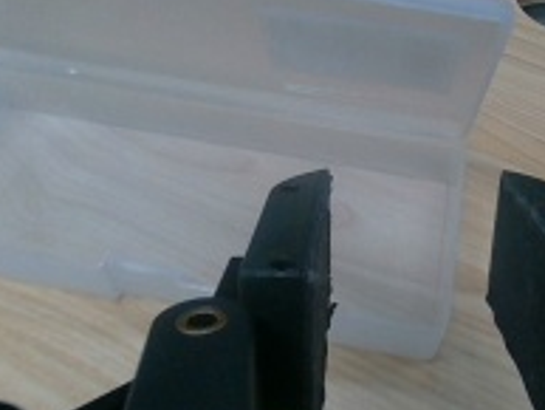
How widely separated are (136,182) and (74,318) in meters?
0.05

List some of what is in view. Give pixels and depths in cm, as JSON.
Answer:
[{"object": "box", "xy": [136, 142], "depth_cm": 22.9}]

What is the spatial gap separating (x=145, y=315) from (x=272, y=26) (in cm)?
9.0

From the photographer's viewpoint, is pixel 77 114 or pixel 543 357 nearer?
pixel 543 357

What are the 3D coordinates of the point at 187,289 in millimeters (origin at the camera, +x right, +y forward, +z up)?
(-24, 186, -25)

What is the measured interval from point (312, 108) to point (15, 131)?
4.26 inches

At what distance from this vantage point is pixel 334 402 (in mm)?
165

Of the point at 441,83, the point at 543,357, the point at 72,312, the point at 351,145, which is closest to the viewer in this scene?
the point at 543,357

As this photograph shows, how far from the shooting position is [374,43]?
0.16m

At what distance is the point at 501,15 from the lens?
0.431 ft

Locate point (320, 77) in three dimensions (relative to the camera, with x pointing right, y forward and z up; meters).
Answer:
(0.015, 0.185, 0.038)

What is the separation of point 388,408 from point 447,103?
89mm

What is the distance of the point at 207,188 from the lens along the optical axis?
0.701 ft

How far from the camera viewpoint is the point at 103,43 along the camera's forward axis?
0.648ft

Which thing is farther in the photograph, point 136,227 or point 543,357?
point 136,227

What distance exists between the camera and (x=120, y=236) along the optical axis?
0.20m

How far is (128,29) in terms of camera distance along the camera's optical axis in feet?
0.60

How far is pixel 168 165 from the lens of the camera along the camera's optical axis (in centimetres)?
22.1
